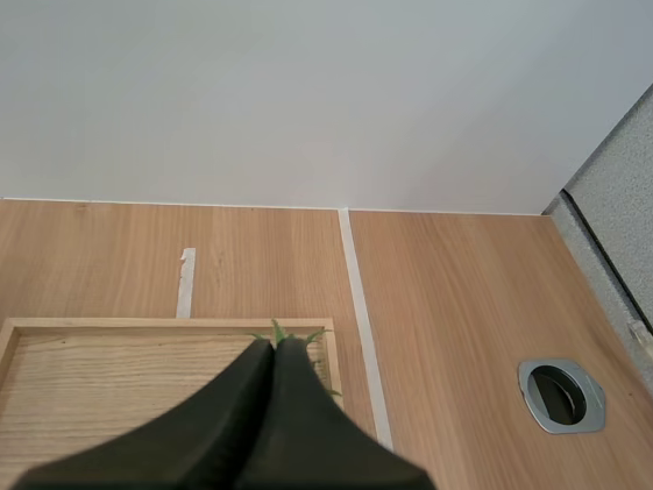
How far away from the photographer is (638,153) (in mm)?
442

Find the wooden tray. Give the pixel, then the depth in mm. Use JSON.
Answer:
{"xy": [129, 325], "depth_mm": 364}

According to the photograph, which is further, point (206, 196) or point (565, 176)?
point (565, 176)

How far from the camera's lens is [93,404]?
33.6cm

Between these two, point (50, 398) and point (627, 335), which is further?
point (627, 335)

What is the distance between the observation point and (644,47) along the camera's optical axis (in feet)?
1.248

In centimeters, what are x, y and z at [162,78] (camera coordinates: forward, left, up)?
(35.7, 13.1, 13.3)

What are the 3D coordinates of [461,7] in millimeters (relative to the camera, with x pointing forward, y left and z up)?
(333, -101, 179)

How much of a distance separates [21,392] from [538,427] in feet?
1.363

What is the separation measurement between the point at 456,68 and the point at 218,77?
0.199 m

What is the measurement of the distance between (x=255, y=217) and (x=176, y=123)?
0.132 m

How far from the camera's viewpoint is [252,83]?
1.210ft

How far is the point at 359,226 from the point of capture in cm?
50.3

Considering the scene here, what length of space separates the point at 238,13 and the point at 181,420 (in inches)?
12.50

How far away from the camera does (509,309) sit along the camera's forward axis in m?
0.465

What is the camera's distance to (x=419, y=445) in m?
0.364

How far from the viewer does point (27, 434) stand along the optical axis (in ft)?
1.040

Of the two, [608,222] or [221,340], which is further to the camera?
[608,222]
